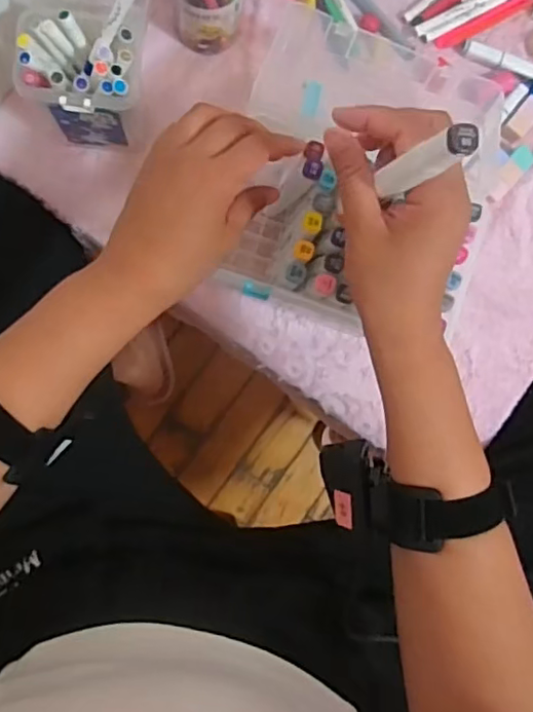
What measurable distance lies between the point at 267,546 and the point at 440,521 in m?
0.225

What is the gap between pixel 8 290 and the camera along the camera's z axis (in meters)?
0.454

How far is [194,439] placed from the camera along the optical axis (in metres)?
1.031

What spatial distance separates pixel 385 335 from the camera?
33.3cm

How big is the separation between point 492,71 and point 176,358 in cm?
64.8

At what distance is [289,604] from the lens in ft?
1.702

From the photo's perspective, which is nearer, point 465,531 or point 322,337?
point 465,531

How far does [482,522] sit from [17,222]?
385mm

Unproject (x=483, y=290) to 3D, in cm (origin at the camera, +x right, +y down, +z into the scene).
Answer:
(20.7, -6.3, 57.7)

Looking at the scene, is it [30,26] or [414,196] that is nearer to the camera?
[414,196]

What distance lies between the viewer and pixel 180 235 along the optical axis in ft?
1.168

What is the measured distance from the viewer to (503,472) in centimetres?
56.8

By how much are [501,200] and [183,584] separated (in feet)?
1.488

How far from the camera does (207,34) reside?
513 millimetres

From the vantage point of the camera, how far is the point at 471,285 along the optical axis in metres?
0.577

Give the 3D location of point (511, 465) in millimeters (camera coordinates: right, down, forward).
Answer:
(227, 101, 566)

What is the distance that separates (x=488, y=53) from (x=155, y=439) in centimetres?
72.5

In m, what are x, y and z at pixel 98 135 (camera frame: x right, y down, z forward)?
(-0.143, -0.187, 0.506)

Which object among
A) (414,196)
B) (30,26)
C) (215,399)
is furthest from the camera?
(215,399)

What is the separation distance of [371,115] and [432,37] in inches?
12.42

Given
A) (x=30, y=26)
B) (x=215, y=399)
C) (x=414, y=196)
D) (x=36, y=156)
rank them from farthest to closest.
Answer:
1. (x=215, y=399)
2. (x=36, y=156)
3. (x=30, y=26)
4. (x=414, y=196)

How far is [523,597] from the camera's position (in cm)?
34.5

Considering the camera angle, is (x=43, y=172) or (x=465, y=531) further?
(x=43, y=172)
